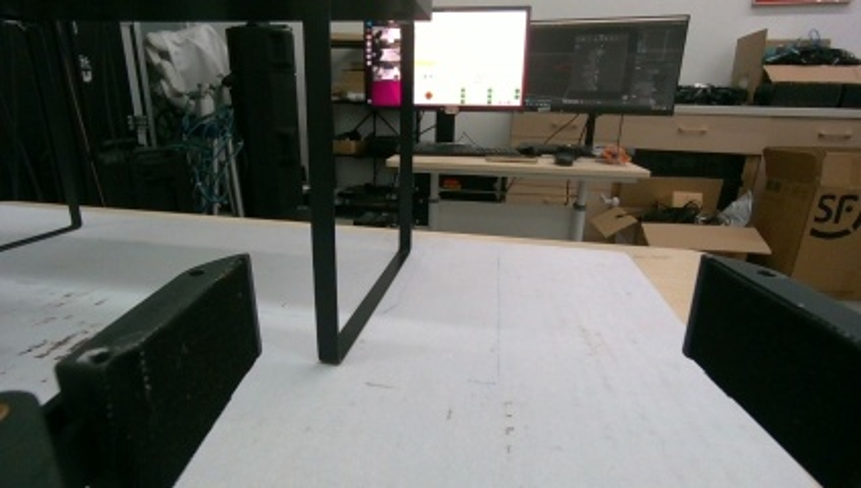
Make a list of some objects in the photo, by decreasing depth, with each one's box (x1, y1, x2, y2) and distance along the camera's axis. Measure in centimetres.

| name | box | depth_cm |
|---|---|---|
| cardboard box | [333, 140, 366, 157] | 315.6 |
| cardboard box | [331, 67, 366, 100] | 308.6 |
| white plastic sheet | [144, 24, 229, 112] | 260.0 |
| cardboard box | [731, 30, 861, 108] | 219.1 |
| cardboard box | [591, 177, 770, 260] | 204.4 |
| cardboard box | [753, 148, 861, 299] | 189.4 |
| computer monitor | [366, 6, 530, 110] | 161.0 |
| computer monitor | [524, 16, 688, 116] | 158.7 |
| black computer keyboard | [412, 142, 522, 157] | 157.3 |
| black computer mouse | [554, 150, 577, 167] | 137.4 |
| wooden desk | [414, 155, 650, 242] | 129.7 |
| wooden desk | [0, 209, 816, 488] | 24.8 |

